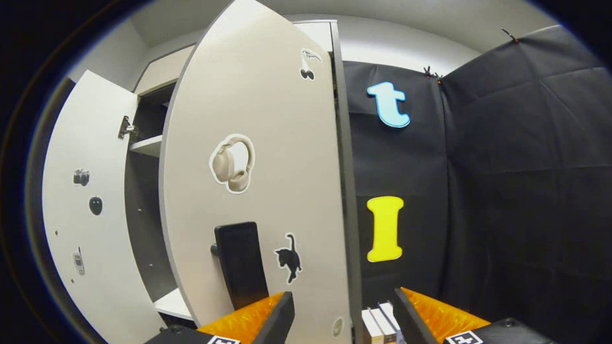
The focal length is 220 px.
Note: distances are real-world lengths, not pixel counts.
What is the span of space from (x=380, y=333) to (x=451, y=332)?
452 millimetres

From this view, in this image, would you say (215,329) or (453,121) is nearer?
(215,329)

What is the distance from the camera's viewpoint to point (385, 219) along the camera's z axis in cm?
79.3

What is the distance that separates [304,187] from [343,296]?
210 mm

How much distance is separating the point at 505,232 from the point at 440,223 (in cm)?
35.0

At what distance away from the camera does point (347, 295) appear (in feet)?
0.921

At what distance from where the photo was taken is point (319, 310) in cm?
23.1

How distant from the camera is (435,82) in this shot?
94.2cm

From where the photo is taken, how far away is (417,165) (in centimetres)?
84.6

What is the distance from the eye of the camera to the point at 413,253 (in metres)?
0.773

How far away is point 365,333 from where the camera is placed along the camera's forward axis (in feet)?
1.147

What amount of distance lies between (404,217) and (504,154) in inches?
21.03

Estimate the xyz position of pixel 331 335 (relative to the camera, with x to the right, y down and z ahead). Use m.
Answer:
(0.028, 0.294, 0.234)

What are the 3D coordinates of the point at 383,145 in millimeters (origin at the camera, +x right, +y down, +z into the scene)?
(327, -138, 849)

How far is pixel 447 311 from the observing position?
6.9 centimetres

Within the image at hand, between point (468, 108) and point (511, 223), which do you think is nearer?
point (511, 223)

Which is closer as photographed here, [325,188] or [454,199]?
[325,188]

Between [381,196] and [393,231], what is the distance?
182 mm

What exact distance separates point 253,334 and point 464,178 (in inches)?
39.38

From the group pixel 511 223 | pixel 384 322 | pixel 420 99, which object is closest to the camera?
pixel 384 322

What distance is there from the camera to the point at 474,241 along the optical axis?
62.9 cm

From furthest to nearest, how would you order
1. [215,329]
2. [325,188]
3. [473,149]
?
[473,149] → [325,188] → [215,329]

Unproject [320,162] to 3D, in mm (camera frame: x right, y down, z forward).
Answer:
(19, -15, 285)
